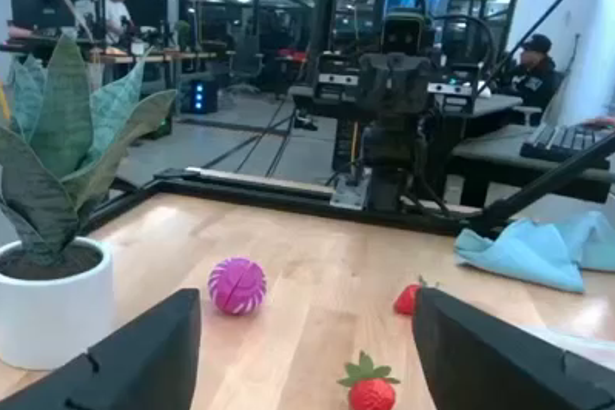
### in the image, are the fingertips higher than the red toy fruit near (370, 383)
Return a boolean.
true

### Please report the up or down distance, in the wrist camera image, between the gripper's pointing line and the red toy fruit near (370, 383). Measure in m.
0.167 down

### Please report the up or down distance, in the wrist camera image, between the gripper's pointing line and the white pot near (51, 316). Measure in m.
0.129 down

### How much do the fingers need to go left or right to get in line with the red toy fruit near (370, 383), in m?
0.063 to the right

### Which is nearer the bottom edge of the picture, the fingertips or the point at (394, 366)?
the point at (394, 366)

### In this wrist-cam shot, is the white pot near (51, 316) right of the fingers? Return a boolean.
false

